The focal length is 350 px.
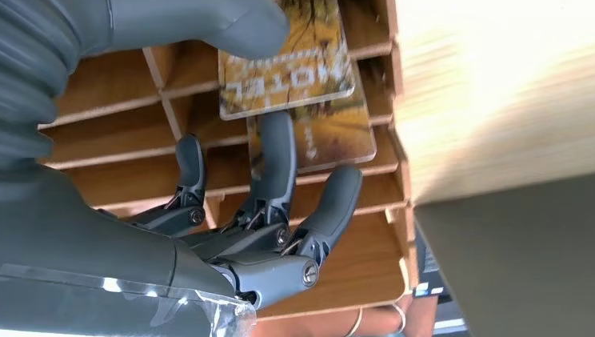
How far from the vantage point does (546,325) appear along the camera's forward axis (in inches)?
8.31

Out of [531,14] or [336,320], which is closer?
[531,14]

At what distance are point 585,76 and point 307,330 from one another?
422mm

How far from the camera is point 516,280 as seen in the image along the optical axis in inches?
9.70

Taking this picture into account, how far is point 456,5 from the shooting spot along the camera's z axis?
214 mm

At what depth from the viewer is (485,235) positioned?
29.5cm

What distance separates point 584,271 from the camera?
0.240 meters

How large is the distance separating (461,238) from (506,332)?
3.77 inches

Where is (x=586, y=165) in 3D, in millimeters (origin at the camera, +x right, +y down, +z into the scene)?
(266, -3, 326)

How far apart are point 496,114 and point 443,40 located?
8.7 centimetres

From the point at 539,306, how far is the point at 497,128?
138 mm

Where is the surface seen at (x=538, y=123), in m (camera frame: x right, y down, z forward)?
(0.196, -0.036, 0.288)

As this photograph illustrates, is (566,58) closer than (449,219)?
Yes

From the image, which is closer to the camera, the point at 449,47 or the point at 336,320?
the point at 449,47

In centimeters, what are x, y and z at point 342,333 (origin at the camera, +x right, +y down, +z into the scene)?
(7.0, 25.7, 53.4)

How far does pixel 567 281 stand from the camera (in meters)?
0.236

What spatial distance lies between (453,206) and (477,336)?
14.9cm

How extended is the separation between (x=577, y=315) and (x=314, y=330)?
34.8 centimetres

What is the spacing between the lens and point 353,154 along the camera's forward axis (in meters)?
0.162

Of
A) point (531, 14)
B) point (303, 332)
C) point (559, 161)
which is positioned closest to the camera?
point (531, 14)

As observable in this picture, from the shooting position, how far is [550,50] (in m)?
0.241

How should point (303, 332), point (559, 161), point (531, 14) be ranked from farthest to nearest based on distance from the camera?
point (303, 332) > point (559, 161) > point (531, 14)

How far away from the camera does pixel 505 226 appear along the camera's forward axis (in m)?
0.300
